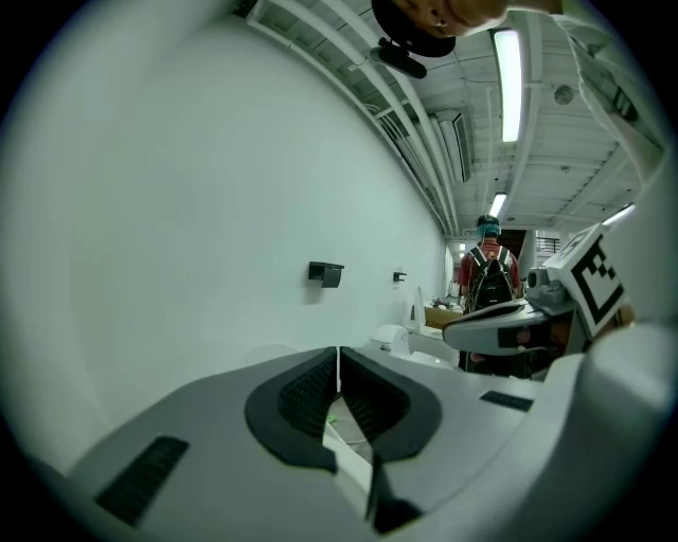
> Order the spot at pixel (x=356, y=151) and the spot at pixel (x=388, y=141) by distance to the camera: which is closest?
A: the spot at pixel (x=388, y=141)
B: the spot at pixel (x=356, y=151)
B
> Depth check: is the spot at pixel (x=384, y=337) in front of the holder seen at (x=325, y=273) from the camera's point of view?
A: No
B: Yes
A
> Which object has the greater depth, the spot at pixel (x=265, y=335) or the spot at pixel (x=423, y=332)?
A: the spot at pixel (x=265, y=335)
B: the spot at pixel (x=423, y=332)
B
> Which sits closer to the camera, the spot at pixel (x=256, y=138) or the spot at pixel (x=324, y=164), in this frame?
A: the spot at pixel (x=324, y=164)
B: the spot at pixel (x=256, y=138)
B
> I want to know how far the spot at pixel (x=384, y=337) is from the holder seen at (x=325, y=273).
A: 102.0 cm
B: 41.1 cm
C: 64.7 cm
C
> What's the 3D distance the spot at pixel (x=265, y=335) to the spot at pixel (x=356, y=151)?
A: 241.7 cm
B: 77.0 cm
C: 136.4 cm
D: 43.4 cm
C
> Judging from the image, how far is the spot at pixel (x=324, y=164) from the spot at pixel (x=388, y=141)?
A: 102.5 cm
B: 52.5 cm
A
